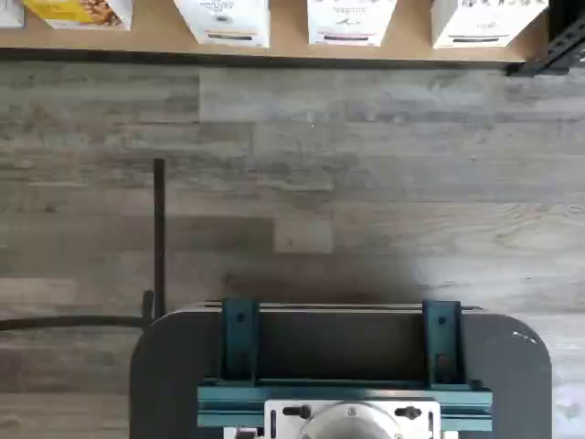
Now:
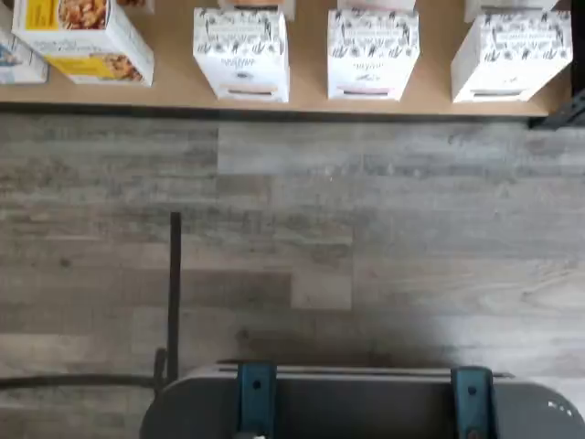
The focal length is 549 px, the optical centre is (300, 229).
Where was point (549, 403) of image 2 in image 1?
[514, 333]
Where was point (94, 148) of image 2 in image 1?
[75, 94]
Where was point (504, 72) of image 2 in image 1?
[481, 18]
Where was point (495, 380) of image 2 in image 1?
[464, 311]
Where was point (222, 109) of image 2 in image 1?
[202, 54]
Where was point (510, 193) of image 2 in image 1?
[487, 139]
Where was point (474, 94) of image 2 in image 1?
[453, 40]
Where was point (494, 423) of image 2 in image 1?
[462, 350]
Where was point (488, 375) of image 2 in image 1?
[457, 306]
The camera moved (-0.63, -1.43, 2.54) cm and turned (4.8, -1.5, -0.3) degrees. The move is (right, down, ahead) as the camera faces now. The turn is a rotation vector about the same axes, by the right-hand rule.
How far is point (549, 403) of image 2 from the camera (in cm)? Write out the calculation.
Match in image 1: (514, 333)
Lens distortion: small
Corrected for the turn = (514, 333) rotated by (-4.8, 1.5, 0.3) degrees = (535, 384)
Shift in y = 384 - 403 = -19 px
Pixels from centre = 384 - 229 = 155 px
Depth = (focal length * move down - pixels from centre * move ahead) / shift = (549 * (-1.43) - 155 * 2.54) / (-19) = (-785.07 - 393.7) / (-19) = -1178.77 / (-19) = 62.0 cm
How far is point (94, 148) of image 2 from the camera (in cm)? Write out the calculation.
Match in image 1: (75, 94)
Lens distortion: small
Corrected for the turn = (75, 94) rotated by (-4.8, 1.5, 0.3) degrees = (96, 142)
Shift in y = 142 - 148 = -6 px, too small to triangulate
Estimated depth ≈ 100.7 cm
